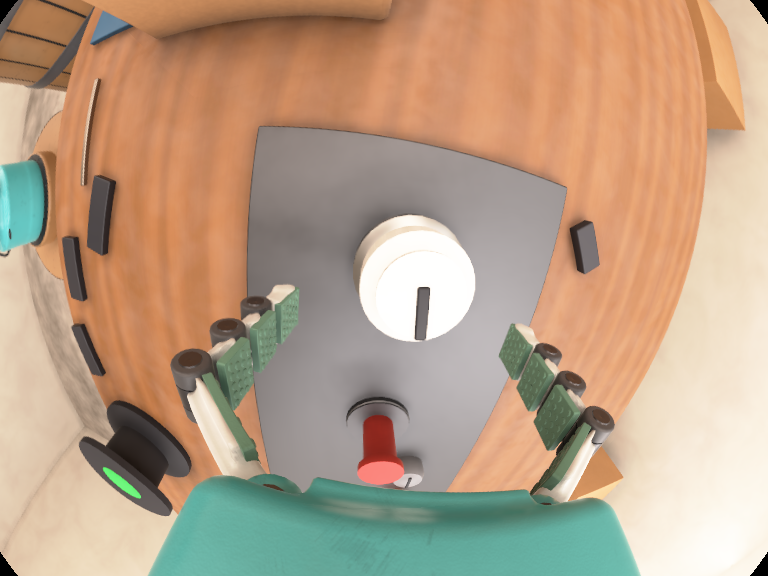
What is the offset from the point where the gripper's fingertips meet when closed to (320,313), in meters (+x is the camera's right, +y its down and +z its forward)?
(-0.065, 0.002, 0.087)

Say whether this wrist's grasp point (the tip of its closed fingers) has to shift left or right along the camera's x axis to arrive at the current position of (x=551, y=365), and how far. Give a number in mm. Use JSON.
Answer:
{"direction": "right", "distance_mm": 63}

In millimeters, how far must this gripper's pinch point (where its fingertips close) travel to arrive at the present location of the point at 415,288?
27

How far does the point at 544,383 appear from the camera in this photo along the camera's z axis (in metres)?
0.102

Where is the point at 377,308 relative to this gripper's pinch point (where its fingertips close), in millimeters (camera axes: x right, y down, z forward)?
(-15, -7, 25)

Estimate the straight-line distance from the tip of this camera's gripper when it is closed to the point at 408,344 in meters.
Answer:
0.108

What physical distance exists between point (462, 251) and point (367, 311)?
7.1 cm

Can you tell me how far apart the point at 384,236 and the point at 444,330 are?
7.5cm

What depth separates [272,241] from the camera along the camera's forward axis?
0.691 ft

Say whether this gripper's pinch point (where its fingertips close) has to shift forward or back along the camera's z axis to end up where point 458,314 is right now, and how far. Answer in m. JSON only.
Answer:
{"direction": "forward", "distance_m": 0.025}

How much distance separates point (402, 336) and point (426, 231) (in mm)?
71

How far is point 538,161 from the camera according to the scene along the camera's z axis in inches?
8.24

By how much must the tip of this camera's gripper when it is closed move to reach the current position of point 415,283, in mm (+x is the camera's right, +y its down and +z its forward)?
(7, -22, 16)

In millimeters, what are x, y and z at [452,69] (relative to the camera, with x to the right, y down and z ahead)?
(57, -181, 179)

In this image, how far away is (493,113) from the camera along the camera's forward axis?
0.636 ft

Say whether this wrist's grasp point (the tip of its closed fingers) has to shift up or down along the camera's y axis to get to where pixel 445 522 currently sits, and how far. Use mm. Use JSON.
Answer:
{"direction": "down", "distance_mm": 18}

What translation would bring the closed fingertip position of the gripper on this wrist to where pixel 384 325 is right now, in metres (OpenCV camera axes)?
(-0.011, 0.005, 0.032)

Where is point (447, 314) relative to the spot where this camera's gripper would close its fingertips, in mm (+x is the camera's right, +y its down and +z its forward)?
(29, -3, 24)

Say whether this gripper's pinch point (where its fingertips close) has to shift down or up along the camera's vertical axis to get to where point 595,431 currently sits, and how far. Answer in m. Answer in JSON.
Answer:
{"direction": "down", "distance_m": 0.031}

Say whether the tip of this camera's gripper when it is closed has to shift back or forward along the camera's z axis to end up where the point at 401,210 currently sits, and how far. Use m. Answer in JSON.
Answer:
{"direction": "forward", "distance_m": 0.061}
